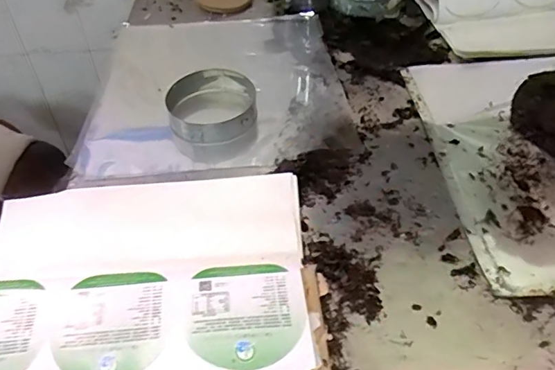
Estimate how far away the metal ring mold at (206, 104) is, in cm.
92.3
